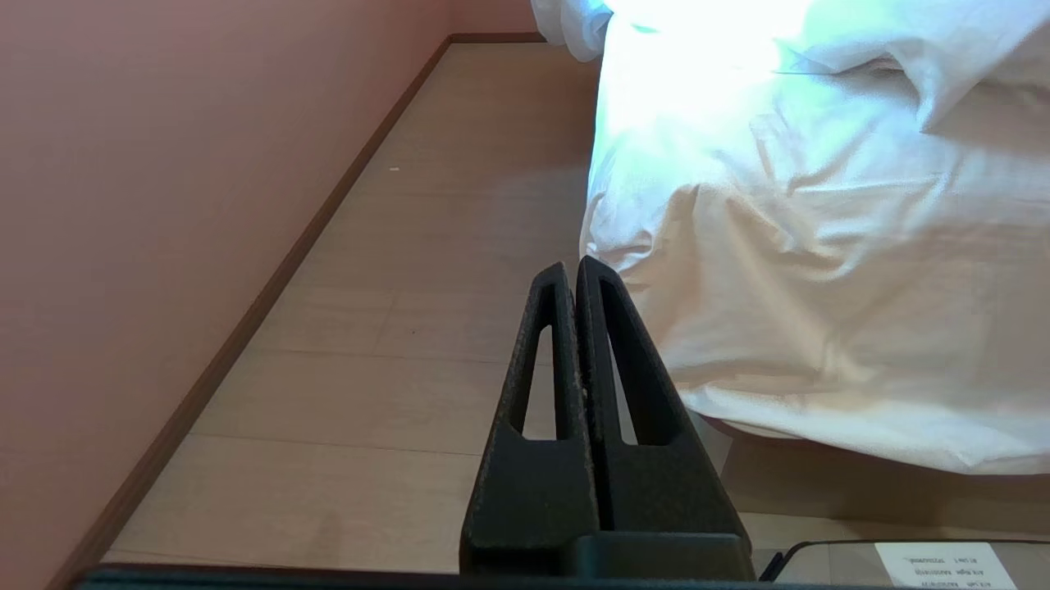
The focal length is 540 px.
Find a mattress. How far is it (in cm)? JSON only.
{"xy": [822, 238], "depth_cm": 42.3}
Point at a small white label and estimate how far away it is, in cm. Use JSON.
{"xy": [924, 564], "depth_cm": 48.9}
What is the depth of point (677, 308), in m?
0.474
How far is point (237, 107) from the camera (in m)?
1.006
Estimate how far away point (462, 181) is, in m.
1.494
